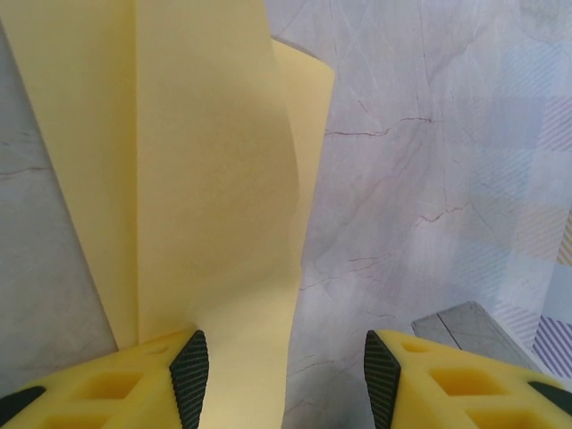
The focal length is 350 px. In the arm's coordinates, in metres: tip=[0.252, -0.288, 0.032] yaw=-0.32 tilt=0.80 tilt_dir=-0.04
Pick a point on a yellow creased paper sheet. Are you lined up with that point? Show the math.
Yellow creased paper sheet: pixel (245, 313)
Where the gripper would land if it went straight down: (246, 325)
Offset right in the image ~ 0.000 m
Offset up in the image ~ 0.004 m
Image right, in the arm's axes = (cos(yaw), sin(yaw)) = (cos(-0.32), sin(-0.32)) = (0.949, -0.315)
Image up, in the arm's axes = (-sin(yaw), cos(yaw)) = (0.315, 0.949)
Move = offset right * image right + offset up * image up = 0.000 * (0.949, -0.315) + 0.004 * (0.315, 0.949) = (0.001, 0.004) m
Target = tip + move = (0.252, -0.288) + (0.001, 0.004) = (0.253, -0.284) m
Distance to move = sqrt(0.001**2 + 0.004**2) = 0.004 m
Lined up (within 0.02 m)? 0.004 < 0.02, so yes
